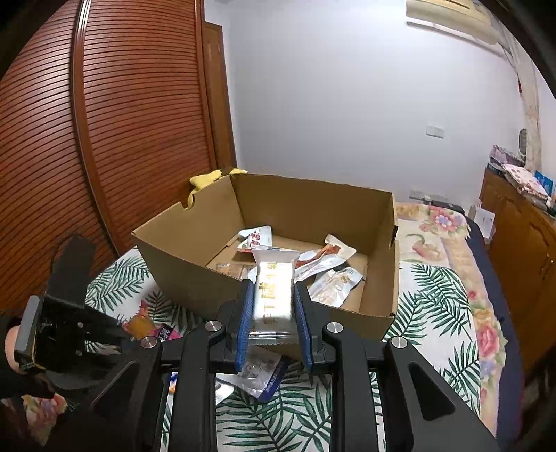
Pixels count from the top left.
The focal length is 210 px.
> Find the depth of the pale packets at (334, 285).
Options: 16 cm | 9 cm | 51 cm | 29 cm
29 cm
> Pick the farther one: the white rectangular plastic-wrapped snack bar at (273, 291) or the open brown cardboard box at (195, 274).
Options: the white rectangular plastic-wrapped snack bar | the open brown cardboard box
the open brown cardboard box
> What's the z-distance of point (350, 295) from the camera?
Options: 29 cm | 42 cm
29 cm
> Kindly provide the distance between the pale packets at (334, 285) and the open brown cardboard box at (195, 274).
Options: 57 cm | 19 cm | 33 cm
19 cm
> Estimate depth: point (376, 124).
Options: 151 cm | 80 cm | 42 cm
151 cm
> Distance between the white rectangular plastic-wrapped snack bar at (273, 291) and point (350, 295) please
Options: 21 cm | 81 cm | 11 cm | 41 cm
21 cm
